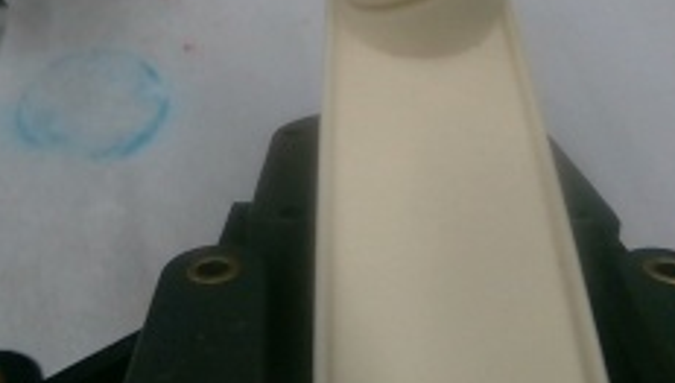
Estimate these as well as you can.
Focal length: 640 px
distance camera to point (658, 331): 6.3 centimetres
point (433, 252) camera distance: 7.8 centimetres
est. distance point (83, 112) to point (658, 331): 18.2 centimetres
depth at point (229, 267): 7.6 centimetres
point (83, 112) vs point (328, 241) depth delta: 12.1 centimetres
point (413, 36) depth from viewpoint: 9.8 centimetres
